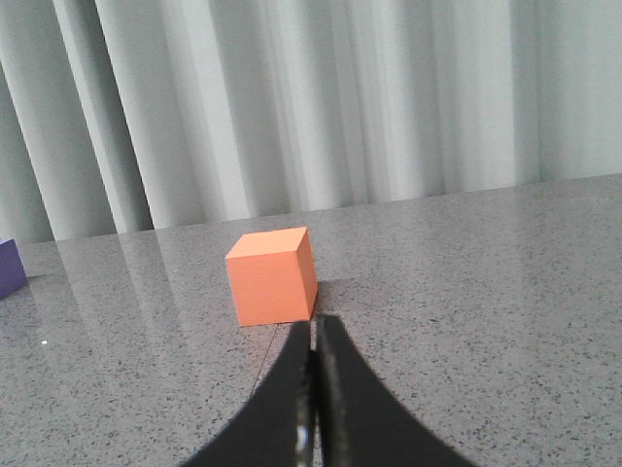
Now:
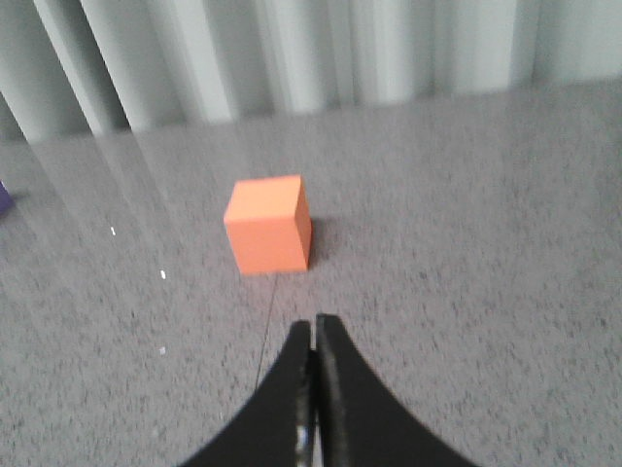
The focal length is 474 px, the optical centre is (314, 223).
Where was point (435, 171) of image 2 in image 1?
[447, 243]
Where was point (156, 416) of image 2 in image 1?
[123, 450]
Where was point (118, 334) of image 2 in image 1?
[99, 379]
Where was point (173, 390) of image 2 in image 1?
[147, 426]
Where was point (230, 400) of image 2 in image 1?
[210, 431]
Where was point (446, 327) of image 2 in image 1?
[460, 361]
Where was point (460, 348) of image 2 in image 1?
[477, 379]
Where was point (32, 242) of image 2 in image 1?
[35, 309]
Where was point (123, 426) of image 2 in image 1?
[84, 460]
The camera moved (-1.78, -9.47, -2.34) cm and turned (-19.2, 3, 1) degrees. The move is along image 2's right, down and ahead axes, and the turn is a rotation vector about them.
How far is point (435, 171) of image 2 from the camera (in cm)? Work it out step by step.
In image 1: (447, 243)
Lens distortion: small
Without the rotation = (447, 243) rotated by (19.2, -3, -1) degrees = (425, 79)
Parallax in y = 79 - 171 = -92 px
Pixels from centre = 79 - 223 = -144 px
Depth = (focal length * move down - pixels from centre * move ahead) / parallax = (474 * (-9.47) - (-144) * (-2.34)) / (-92) = (-4488.78 - 336.96) / (-92) = -4825.74 / (-92) = 52.5 cm
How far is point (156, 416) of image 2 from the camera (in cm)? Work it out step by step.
In image 1: (123, 450)
Lens distortion: small
Without the rotation = (123, 450) rotated by (19.2, -3, -1) degrees = (116, 282)
Parallax in y = 282 - 416 = -134 px
Pixels from centre = 282 - 223 = 59 px
Depth = (focal length * move down - pixels from centre * move ahead) / parallax = (474 * (-9.47) - 59 * (-2.34)) / (-134) = (-4488.78 - (-138.06)) / (-134) = -4350.72 / (-134) = 32.5 cm
